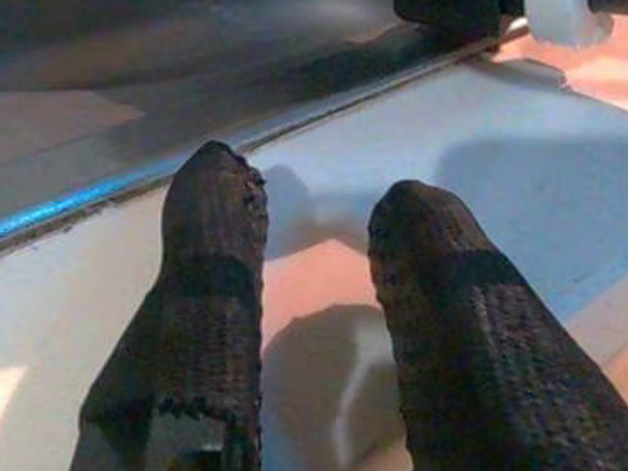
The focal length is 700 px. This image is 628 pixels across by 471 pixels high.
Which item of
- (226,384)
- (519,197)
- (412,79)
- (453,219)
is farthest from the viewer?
(412,79)

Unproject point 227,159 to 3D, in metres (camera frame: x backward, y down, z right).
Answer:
(-0.095, -0.010, -0.012)

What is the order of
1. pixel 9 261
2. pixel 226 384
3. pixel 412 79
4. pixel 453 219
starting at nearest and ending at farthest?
pixel 226 384, pixel 453 219, pixel 9 261, pixel 412 79

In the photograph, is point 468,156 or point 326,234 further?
point 468,156

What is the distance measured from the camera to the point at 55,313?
4.04 inches

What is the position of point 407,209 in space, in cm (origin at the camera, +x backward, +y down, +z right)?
(-9.1, -0.3, 1.2)

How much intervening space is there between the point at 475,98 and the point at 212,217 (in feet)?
0.34

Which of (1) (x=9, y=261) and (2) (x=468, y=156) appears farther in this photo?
(2) (x=468, y=156)

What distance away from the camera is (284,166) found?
0.14 meters

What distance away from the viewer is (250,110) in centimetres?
14.4

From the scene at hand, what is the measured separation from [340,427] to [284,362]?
0.53 inches

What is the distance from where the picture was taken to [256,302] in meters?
0.07

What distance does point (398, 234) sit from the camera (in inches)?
3.52

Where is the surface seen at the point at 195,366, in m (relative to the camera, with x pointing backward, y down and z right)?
(-0.063, 0.012, -0.011)

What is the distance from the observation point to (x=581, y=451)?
5.9cm

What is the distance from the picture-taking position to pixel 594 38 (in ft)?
0.47

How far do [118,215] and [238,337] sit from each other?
60mm

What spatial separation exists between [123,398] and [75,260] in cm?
5.3

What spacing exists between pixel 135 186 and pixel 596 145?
0.10m

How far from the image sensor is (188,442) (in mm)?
60

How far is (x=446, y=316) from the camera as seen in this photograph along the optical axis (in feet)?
0.23

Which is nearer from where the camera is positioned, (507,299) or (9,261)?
(507,299)
